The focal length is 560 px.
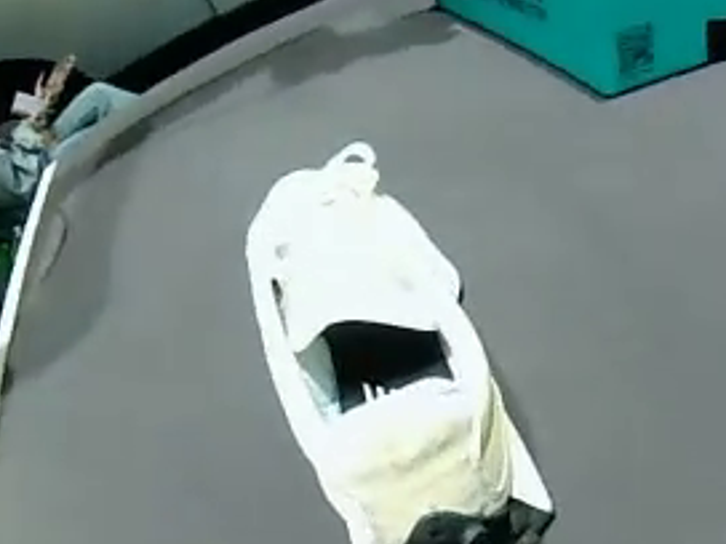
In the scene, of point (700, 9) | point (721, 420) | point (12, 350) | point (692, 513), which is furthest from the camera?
point (12, 350)

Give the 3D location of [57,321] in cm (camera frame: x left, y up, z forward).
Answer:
(30.5, -3.6, 50.8)

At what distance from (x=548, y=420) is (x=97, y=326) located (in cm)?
39.0

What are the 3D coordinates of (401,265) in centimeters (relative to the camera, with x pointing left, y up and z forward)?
(-1.7, 0.3, 24.9)

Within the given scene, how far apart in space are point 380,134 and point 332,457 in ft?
1.28

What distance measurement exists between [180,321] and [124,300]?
3.60 inches

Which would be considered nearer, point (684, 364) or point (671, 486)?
point (671, 486)

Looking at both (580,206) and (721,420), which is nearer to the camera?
(721,420)

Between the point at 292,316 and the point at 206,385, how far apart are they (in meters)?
0.16

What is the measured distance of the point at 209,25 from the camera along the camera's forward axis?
2293 millimetres

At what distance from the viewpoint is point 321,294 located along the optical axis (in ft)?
0.78

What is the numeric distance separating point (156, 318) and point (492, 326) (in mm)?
271

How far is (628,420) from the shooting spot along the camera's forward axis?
24.8 cm

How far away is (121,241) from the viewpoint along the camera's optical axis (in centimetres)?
55.8

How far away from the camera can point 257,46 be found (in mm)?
851

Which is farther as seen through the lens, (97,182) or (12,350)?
(97,182)

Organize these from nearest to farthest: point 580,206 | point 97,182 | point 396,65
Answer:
point 580,206
point 396,65
point 97,182

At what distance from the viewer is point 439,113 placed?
503mm

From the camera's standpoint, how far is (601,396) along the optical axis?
0.26 meters

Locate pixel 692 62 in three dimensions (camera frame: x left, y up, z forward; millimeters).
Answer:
(-294, 210, 436)

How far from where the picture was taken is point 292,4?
235.8 centimetres

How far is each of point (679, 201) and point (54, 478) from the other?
48.7cm

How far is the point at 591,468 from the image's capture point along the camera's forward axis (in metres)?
0.24
